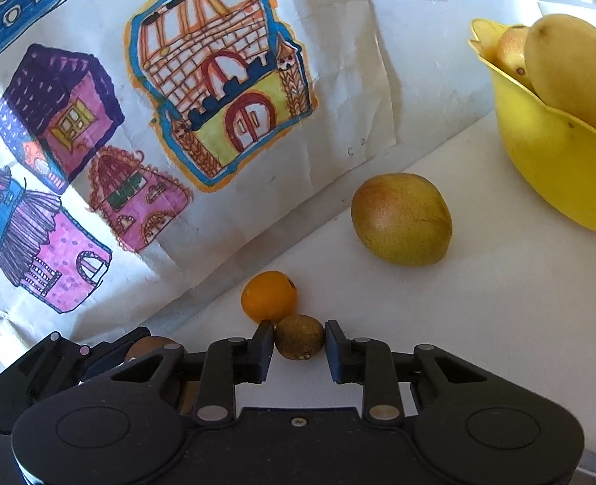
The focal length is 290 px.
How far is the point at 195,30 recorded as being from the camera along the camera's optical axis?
3.91 inches

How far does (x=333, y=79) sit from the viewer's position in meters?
0.144

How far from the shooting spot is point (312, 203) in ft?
0.626

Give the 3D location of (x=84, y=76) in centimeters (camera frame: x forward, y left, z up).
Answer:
(8.6, 9.2, 7.4)

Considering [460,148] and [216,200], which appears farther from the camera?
[460,148]

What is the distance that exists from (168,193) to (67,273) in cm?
8.1

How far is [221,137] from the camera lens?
135 millimetres

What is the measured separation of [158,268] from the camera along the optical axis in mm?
156

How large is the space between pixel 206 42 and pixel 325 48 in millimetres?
62

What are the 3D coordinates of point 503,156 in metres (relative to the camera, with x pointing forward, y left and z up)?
(0.188, -0.167, 0.073)

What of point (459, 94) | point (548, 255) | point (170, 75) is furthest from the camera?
point (459, 94)

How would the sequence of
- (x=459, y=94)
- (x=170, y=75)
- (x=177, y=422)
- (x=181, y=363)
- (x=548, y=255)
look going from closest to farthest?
(x=177, y=422)
(x=181, y=363)
(x=170, y=75)
(x=548, y=255)
(x=459, y=94)

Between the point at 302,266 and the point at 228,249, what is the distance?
0.053 metres

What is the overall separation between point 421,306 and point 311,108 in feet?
0.415

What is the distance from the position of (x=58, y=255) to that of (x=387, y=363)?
17.0 centimetres

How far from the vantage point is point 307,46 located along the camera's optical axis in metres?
0.126

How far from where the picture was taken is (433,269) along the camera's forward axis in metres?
0.164

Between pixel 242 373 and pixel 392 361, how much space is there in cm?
4.9

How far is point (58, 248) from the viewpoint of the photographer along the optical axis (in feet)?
0.398

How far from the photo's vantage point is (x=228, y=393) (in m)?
0.062

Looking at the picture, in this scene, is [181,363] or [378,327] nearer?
[181,363]

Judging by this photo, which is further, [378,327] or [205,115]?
[378,327]

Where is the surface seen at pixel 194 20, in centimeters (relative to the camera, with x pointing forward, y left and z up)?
(9.6, 4.5, 10.0)
